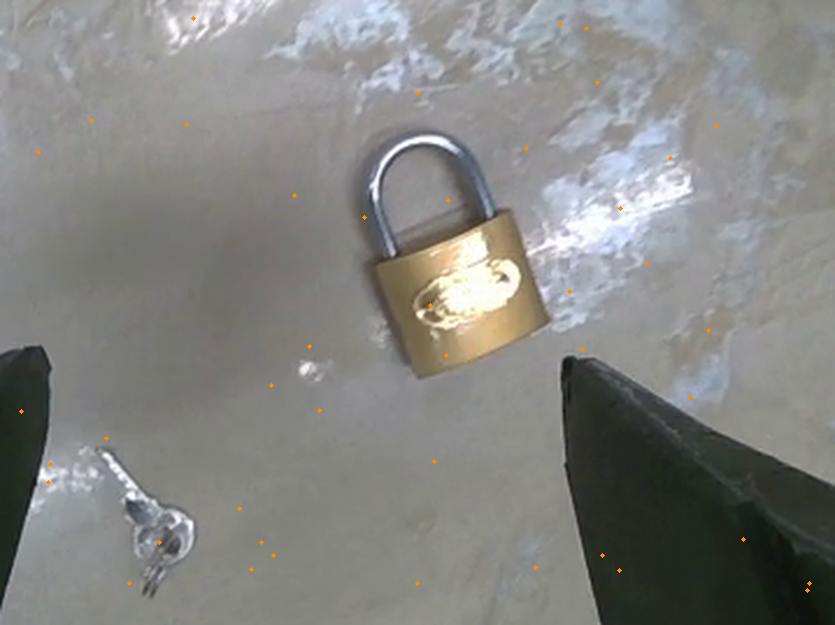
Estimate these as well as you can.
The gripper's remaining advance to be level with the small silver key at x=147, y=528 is 1.3 cm.
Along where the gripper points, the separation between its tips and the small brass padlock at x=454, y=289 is 5.3 cm.
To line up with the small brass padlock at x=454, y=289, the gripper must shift right.
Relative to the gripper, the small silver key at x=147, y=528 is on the left.
